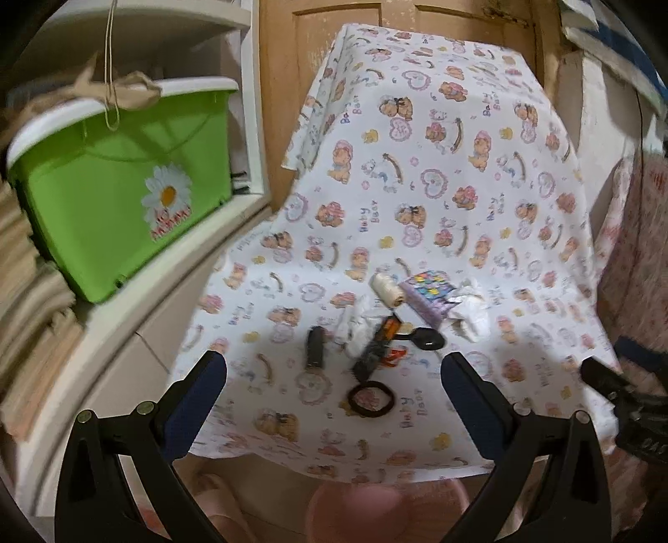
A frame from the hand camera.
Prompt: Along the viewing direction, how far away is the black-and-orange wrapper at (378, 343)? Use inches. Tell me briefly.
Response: 9.0in or so.

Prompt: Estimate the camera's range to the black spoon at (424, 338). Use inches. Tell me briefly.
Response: The depth is 9.8in.

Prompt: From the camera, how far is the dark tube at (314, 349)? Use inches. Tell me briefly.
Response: 9.3in.

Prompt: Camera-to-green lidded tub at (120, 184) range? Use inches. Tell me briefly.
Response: 9.3in from the camera.

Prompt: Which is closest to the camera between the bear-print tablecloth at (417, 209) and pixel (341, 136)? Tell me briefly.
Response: Pixel (341, 136) is the nearer one.

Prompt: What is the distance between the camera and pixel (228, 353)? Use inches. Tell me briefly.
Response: 9.5in from the camera.

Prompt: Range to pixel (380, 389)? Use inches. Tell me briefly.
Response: It's roughly 8.2in from the lens.

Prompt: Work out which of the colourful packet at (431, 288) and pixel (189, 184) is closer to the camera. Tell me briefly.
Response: Closer: the colourful packet at (431, 288)

